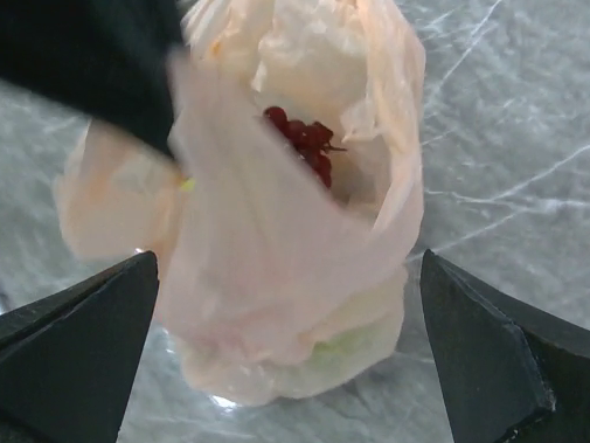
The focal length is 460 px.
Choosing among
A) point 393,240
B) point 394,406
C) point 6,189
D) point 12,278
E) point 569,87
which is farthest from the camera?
point 6,189

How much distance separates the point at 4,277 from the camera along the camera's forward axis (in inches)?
18.34

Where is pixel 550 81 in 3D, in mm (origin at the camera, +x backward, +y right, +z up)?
(-429, 245, 134)

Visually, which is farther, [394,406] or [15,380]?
[394,406]

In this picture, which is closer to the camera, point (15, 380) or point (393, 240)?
point (15, 380)

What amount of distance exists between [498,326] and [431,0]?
1.589 ft

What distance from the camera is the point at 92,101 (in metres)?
0.15

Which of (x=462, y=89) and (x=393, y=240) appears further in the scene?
(x=462, y=89)

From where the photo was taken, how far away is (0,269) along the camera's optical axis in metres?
0.47

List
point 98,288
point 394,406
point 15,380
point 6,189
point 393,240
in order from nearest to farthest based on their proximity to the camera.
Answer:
point 15,380
point 98,288
point 393,240
point 394,406
point 6,189

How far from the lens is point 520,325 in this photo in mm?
90

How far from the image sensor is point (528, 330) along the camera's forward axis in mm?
88

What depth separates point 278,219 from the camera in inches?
6.68

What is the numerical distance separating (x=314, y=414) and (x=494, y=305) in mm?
300

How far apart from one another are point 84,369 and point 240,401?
27.4cm

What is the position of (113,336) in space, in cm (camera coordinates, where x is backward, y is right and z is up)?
(-12.1, -4.7, -3.0)

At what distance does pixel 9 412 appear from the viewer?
0.08 m

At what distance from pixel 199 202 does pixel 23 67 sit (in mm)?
68

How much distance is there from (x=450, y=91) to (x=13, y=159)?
479 millimetres

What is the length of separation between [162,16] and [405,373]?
1.055ft

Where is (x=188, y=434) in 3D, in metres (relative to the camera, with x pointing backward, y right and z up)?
(-0.381, -0.087, -0.175)

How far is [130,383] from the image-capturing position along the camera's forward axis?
0.434 feet

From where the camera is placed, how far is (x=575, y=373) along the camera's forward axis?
0.07m
